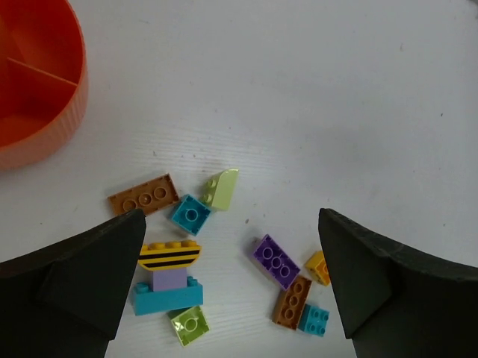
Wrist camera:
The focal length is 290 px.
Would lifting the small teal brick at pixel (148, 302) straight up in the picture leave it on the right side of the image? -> no
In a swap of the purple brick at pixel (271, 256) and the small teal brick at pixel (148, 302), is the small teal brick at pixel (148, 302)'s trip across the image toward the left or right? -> right
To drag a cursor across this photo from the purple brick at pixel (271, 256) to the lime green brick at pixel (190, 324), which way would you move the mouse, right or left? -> left
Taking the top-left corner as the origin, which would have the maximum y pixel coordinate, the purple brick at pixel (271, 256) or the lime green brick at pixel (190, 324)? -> the lime green brick
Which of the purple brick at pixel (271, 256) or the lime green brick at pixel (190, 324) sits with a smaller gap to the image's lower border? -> the lime green brick
